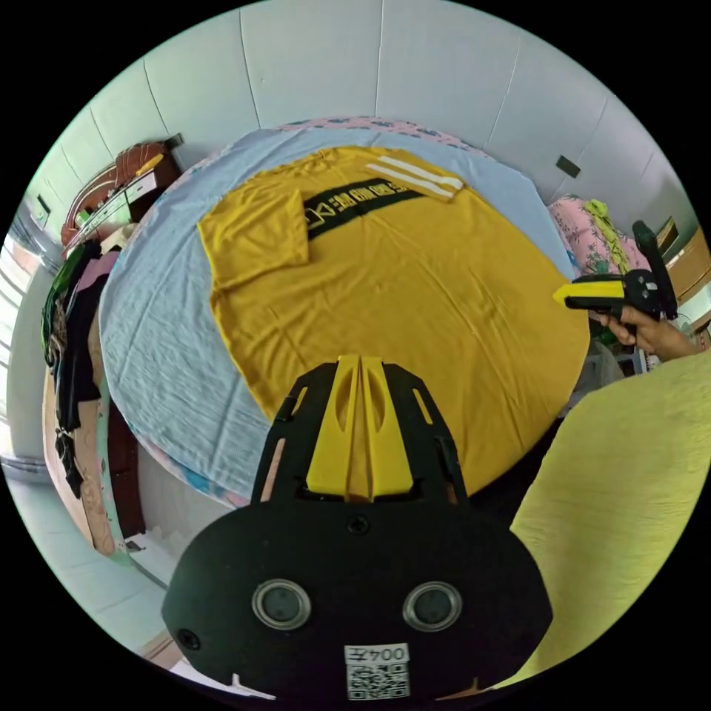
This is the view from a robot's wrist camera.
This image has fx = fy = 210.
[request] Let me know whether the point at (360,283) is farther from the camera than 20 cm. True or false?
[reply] True
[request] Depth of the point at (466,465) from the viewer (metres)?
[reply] About 0.226 m
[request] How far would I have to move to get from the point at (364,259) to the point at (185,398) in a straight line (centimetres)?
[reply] About 34.2 cm
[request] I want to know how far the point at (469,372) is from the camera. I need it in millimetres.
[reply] About 255 mm
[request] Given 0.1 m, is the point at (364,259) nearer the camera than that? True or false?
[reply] False
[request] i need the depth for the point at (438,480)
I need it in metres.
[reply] About 0.061 m
